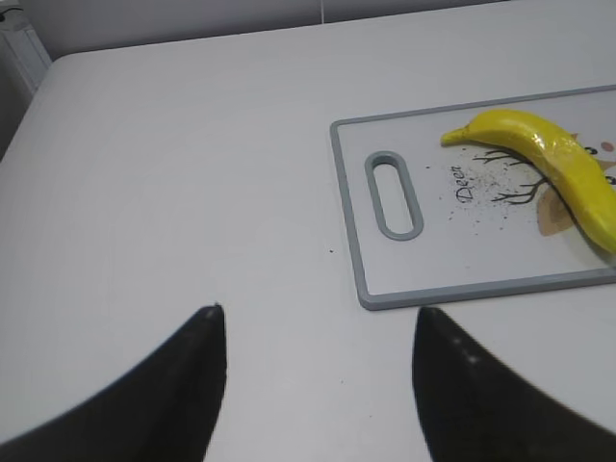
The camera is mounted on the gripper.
**Determine the distance from the banana seen at (x=549, y=168) to the surface at (x=469, y=383). In m, please. Number only. Don't guess: give 'N/A' if it isn't shown.**
0.390

**At what distance from the camera does the surface at (x=434, y=142) appear, in m? Number only.**
0.477

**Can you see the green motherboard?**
no

